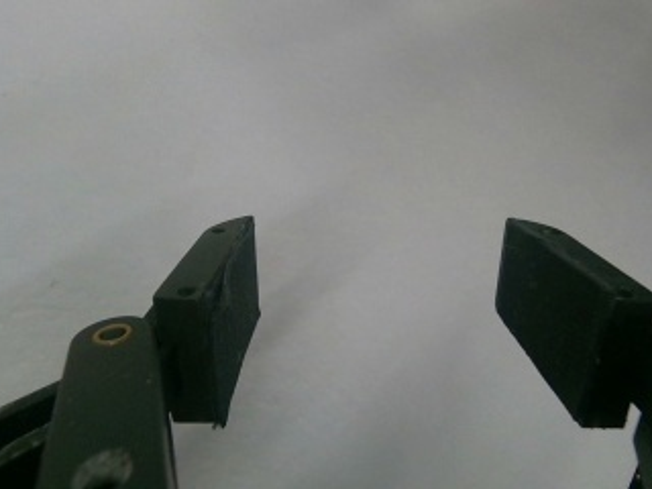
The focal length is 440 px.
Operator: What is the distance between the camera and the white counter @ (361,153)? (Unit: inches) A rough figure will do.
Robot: 7 in
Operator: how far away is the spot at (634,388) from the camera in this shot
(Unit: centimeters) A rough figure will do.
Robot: 7 cm
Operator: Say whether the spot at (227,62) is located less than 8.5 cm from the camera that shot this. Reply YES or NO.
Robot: NO
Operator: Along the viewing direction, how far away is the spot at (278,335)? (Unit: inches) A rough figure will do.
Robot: 6 in
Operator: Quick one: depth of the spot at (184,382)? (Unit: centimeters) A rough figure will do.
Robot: 7 cm
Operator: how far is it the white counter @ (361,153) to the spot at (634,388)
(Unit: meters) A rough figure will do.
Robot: 0.13 m
